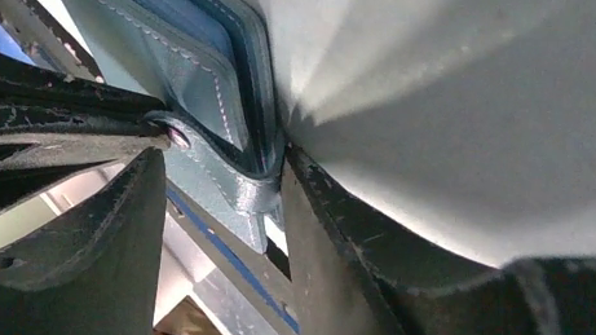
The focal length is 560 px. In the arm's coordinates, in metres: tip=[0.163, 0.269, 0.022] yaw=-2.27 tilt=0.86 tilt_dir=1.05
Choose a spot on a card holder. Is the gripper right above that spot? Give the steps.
Card holder: at (173, 32)
Spot straight below the gripper: (223, 154)
Error right in the picture ≈ -0.013 m
Error up in the picture ≈ 0.042 m
Picture right, in the arm's axes = (cos(yaw), sin(yaw)) = (cos(-2.27), sin(-2.27)) = (-0.644, -0.765)
Picture up, in the arm's axes = (-sin(yaw), cos(yaw)) = (0.765, -0.644)
Move = error right × picture right + error up × picture up = -0.013 × (-0.644, -0.765) + 0.042 × (0.765, -0.644) = (0.041, -0.017) m
Target = tip + move = (0.163, 0.269) + (0.041, -0.017) = (0.204, 0.252) m
Length of the move = √(0.041² + (-0.017)²) = 0.044 m
Lined up (within 0.02 m)? 0.044 ≥ 0.02, so no
